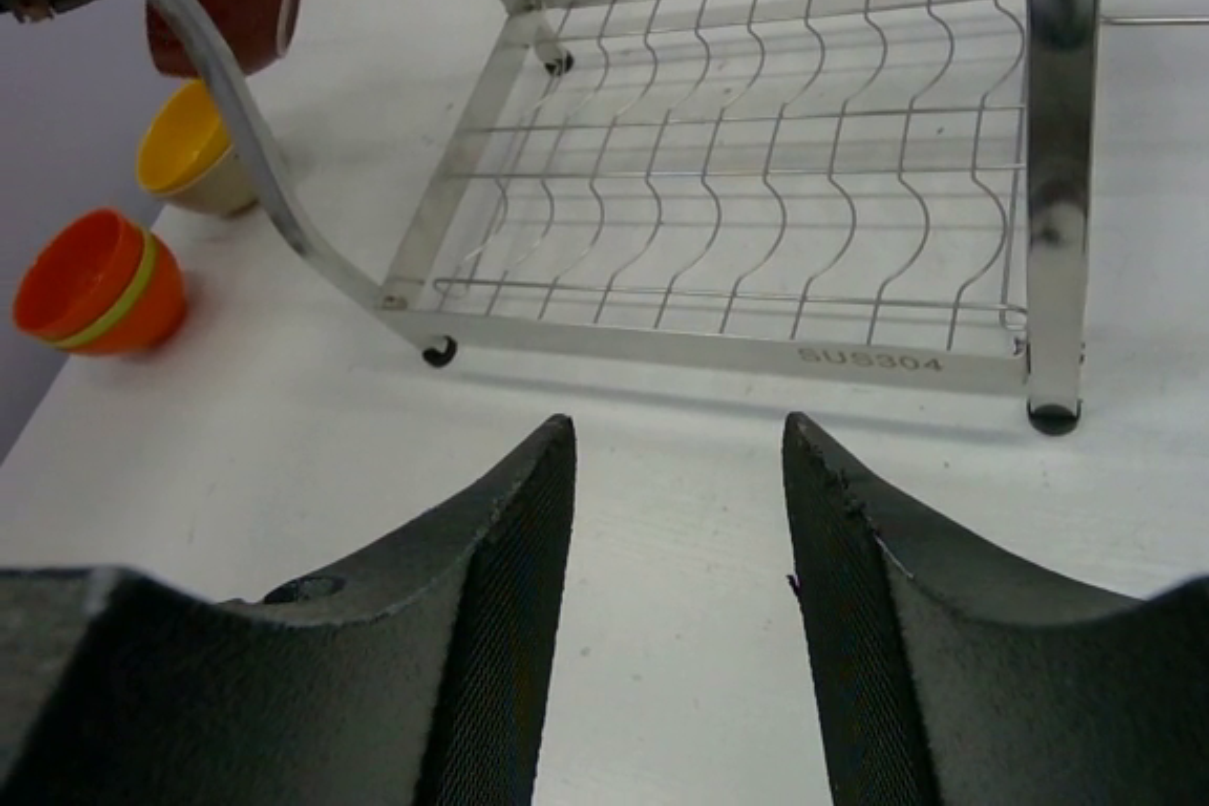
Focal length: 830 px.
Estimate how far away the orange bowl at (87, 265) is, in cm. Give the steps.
Actual span ≈ 11.5 cm
Edge pixels: (25, 330), (132, 223)
Apparent span = √((132 - 25)² + (330 - 223)²) = 151 px
Depth = focal length · actual span / apparent span = 830 · 11.5 / 151 = 63.2 cm
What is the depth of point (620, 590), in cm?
42.6
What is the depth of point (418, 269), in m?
0.55
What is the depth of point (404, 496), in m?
0.50
